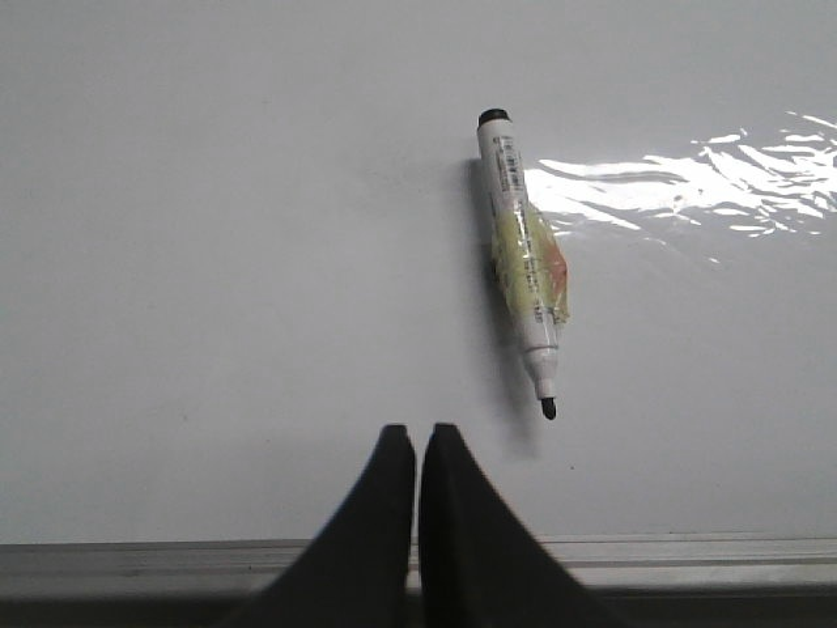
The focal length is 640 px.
Prompt: If the jaws kept going straight ahead, would they pass within 2.3 cm of the marker?
Response: Nope.

Prompt: Estimate depth: the marker. Report lengths in centimeters.
Response: 24.8 cm.

